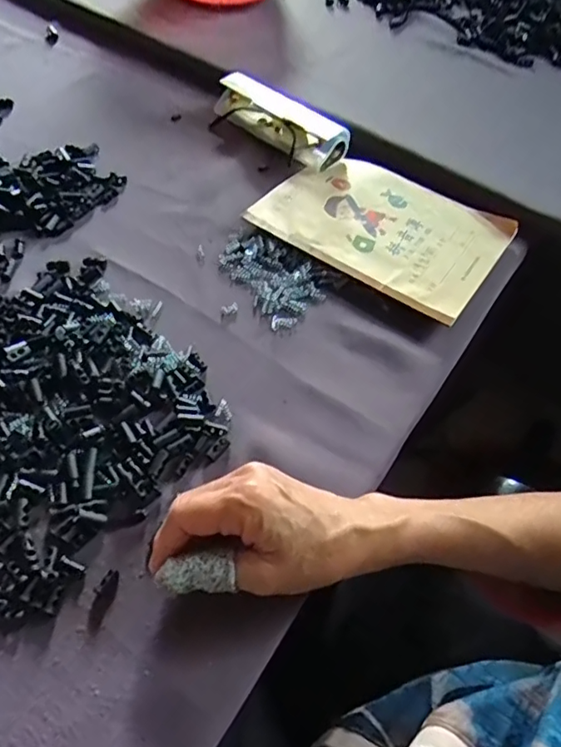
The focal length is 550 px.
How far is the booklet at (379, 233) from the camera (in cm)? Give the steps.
Opposite edges: (284, 181), (484, 280)
Actual span ≈ 19.9 cm
Apparent span = √((484 - 284)² + (280 - 181)²) = 223 px
Depth = focal length × actual span / apparent span = 550 × 19.9 / 223 = 49.1 cm
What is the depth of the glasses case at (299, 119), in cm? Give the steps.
Opposite edges: (219, 83), (347, 152)
Actual span ≈ 14.6 cm
Apparent span = √((347 - 219)² + (152 - 83)²) = 145 px
Depth = focal length × actual span / apparent span = 550 × 14.6 / 145 = 55.4 cm
